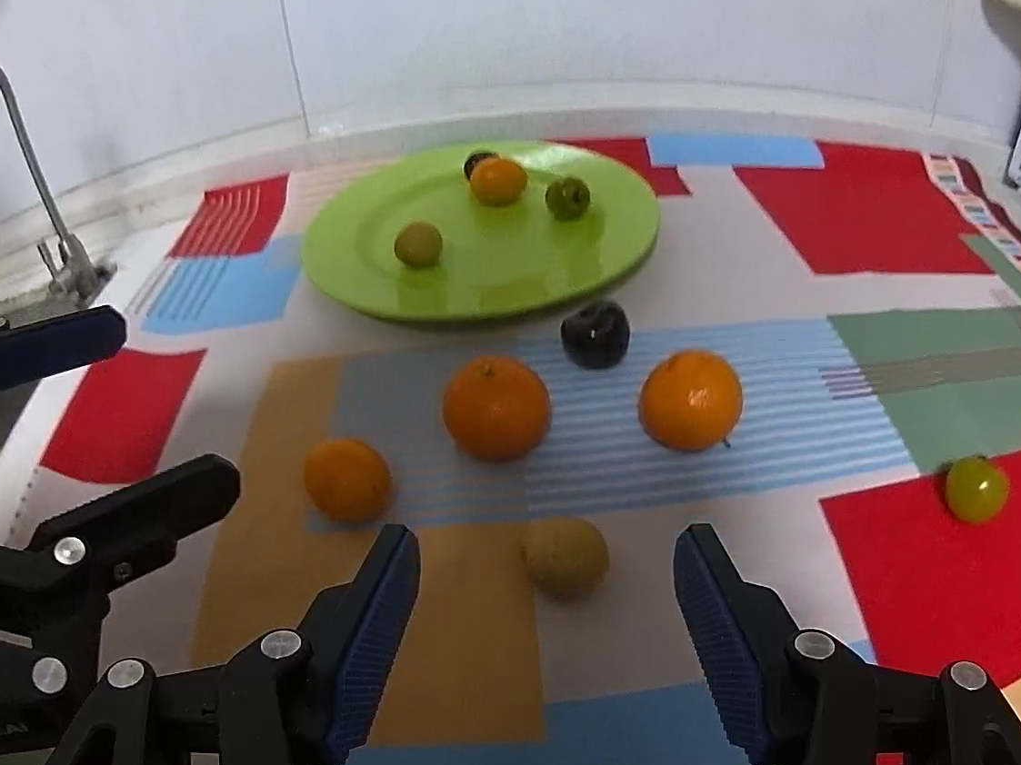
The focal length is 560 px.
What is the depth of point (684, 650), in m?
0.161
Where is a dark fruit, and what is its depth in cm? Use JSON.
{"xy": [595, 333], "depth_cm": 23.7}
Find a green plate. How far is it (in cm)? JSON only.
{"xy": [612, 243], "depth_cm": 30.5}
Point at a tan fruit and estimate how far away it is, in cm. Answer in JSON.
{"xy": [566, 556], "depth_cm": 16.5}
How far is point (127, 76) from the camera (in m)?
0.325
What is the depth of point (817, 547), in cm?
18.3
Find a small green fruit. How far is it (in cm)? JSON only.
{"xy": [975, 488], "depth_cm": 17.1}
